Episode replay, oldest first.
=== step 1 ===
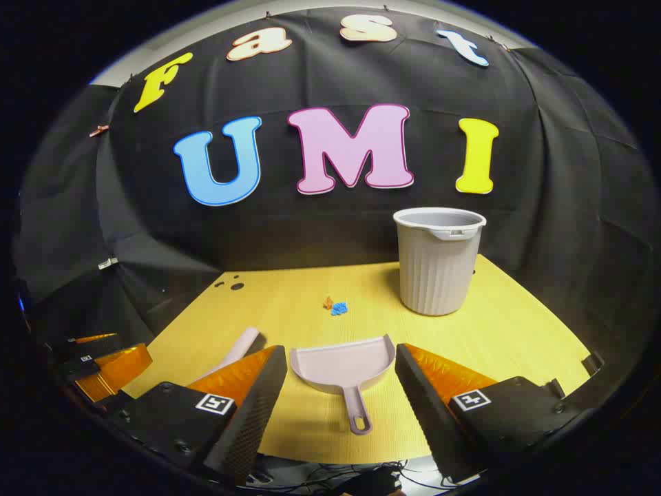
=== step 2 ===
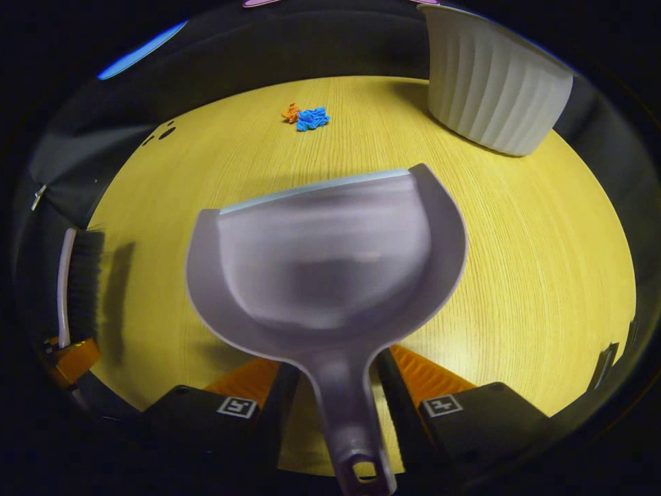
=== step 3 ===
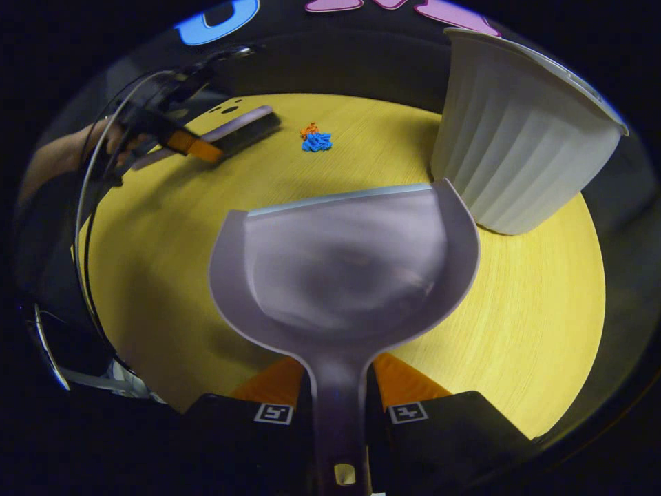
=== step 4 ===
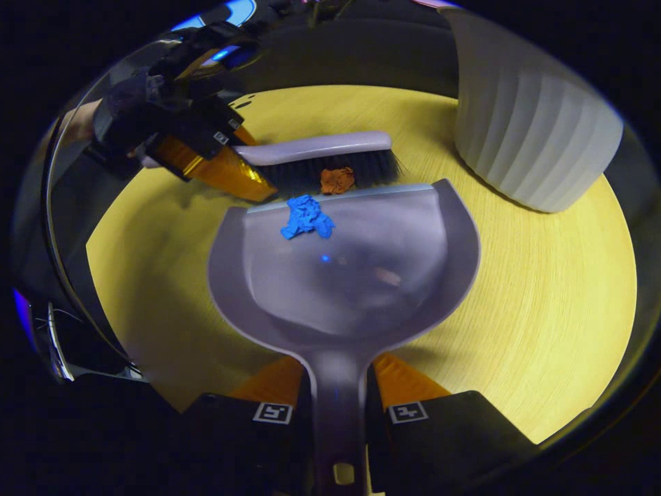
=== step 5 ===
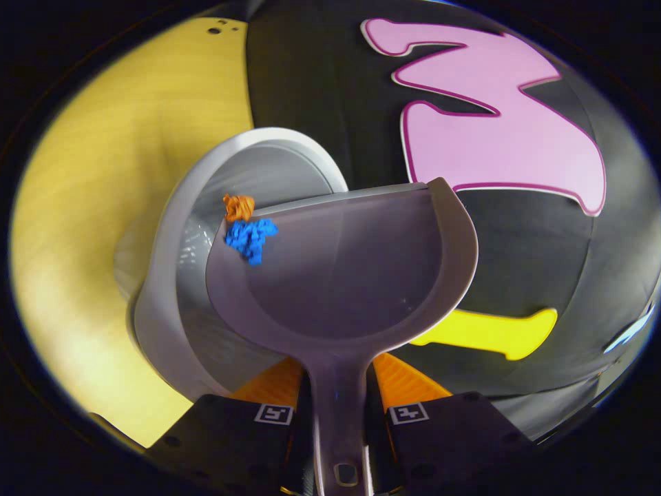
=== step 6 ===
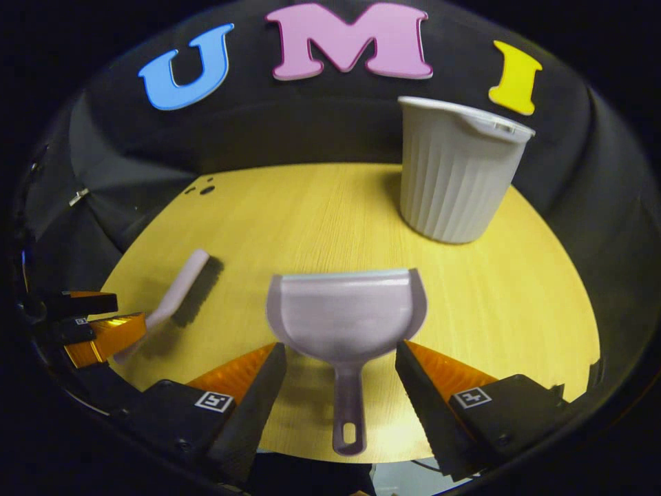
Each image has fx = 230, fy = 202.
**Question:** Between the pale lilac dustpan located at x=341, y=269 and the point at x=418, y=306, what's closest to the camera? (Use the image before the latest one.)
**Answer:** the point at x=418, y=306

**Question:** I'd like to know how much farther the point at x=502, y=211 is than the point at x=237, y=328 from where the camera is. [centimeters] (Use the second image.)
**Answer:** roughly 3.9 cm

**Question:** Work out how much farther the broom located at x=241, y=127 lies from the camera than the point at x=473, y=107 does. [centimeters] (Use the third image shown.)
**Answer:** roughly 16.4 cm

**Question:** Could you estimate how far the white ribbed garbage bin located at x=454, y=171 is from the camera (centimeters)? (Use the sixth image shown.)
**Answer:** roughly 24.5 cm

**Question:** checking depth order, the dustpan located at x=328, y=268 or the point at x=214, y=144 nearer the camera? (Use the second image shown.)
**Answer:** the dustpan located at x=328, y=268

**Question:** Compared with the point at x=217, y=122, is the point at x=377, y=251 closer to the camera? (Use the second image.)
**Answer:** yes

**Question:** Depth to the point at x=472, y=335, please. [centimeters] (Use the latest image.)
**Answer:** roughly 20.6 cm

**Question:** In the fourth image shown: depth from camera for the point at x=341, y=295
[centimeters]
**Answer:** roughly 16.0 cm

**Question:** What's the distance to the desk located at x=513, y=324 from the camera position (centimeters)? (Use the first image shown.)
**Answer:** roughly 37.0 cm

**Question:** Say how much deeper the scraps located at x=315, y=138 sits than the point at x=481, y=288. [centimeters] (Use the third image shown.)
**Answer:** roughly 11.8 cm

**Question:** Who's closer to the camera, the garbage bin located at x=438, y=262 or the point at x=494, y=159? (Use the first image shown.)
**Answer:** the garbage bin located at x=438, y=262

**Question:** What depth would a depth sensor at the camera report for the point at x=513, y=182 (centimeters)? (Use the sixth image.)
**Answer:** roughly 48.8 cm

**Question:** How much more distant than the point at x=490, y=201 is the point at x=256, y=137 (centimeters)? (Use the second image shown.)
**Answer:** roughly 8.8 cm

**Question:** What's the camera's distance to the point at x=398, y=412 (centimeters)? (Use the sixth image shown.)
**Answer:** roughly 15.8 cm

